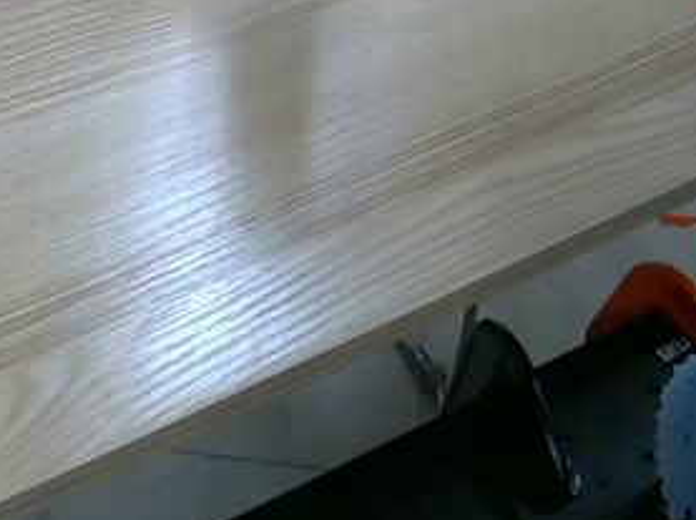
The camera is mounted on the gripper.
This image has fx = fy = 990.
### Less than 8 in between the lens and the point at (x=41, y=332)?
nope

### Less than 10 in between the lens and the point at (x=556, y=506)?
nope

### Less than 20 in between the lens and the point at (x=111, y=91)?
yep

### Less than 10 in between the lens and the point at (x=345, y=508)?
nope

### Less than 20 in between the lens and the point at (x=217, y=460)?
nope

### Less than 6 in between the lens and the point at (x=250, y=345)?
nope

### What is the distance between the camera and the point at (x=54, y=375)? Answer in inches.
roughly 10.7 in

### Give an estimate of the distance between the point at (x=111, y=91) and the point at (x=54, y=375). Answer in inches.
roughly 4.4 in

